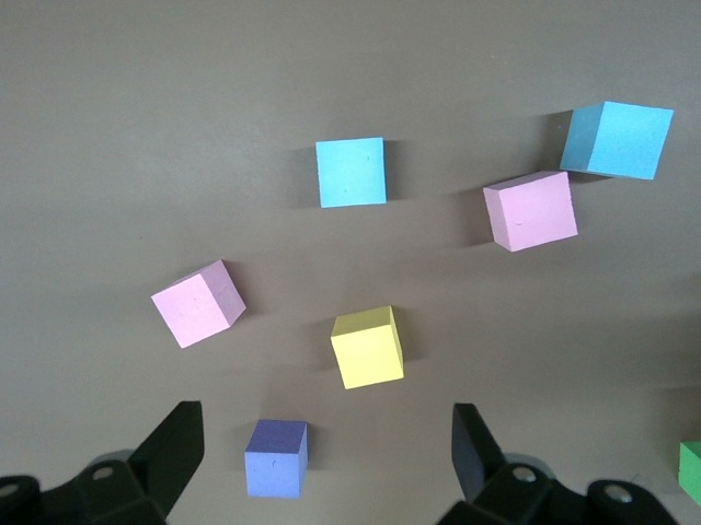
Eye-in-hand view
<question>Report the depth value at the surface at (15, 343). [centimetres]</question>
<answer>approx. 51.3 cm</answer>
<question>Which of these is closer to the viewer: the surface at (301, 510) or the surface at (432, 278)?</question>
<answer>the surface at (432, 278)</answer>
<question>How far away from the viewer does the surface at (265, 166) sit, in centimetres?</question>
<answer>approx. 44.8 cm</answer>
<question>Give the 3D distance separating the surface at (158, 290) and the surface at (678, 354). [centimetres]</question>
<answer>approx. 59.7 cm</answer>
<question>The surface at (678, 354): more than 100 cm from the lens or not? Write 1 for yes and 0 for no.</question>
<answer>0</answer>
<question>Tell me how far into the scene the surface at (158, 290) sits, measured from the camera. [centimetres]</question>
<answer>approx. 48.8 cm</answer>
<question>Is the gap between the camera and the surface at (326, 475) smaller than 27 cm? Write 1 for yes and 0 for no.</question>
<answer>0</answer>
